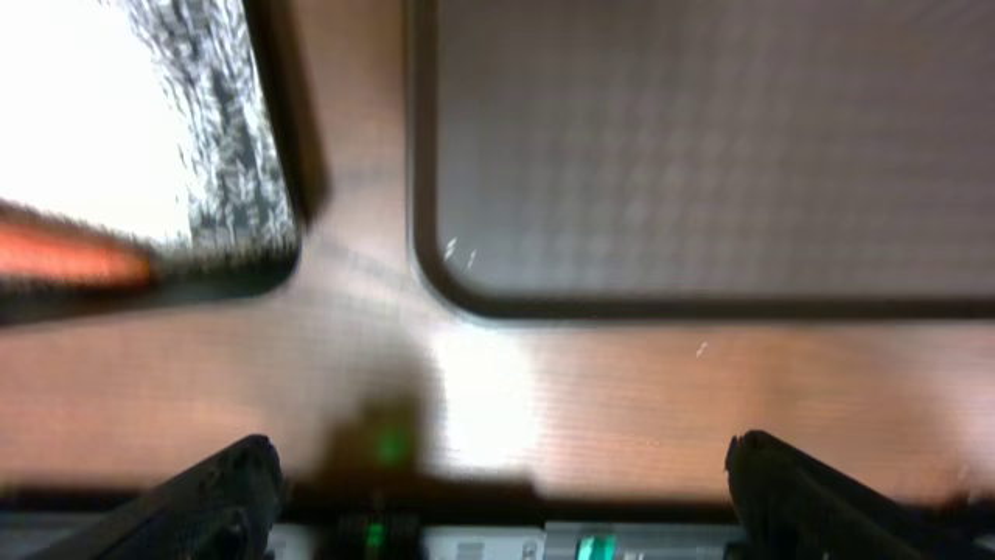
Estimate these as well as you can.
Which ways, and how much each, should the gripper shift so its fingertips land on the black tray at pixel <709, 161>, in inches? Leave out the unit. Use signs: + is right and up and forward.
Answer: (4.3, 0.5, 7.6)
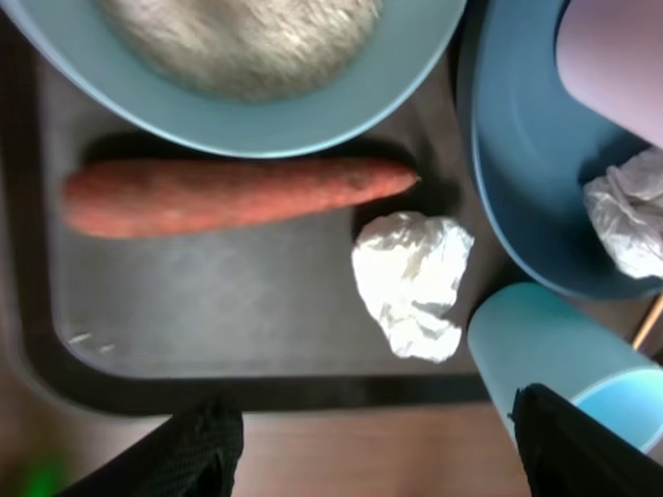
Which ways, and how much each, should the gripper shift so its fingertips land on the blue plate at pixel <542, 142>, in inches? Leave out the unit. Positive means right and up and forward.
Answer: (3.1, 0.9, 5.6)
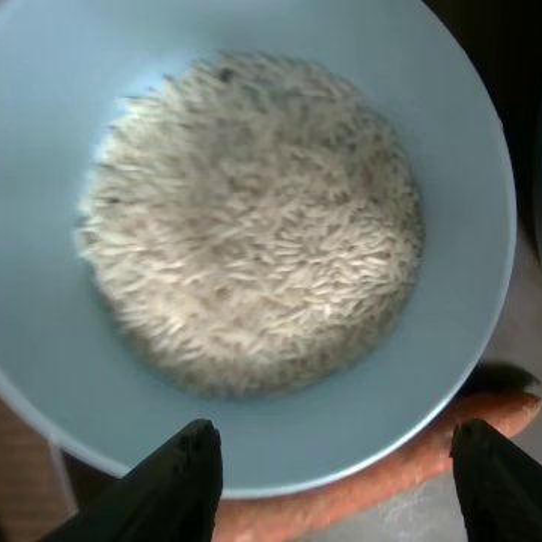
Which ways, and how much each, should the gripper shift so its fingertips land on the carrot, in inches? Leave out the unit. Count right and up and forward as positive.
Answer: (-0.8, -2.2, 1.0)
